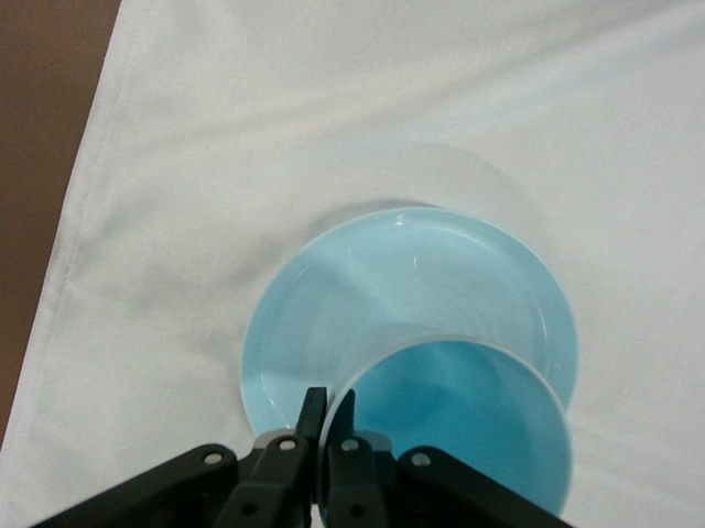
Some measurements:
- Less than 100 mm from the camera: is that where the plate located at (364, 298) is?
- no
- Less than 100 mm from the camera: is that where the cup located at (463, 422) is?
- no
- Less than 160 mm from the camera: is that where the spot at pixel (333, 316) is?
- no
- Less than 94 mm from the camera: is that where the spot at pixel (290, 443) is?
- no
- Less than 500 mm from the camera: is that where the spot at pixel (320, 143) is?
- yes
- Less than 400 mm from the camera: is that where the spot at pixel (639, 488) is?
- yes
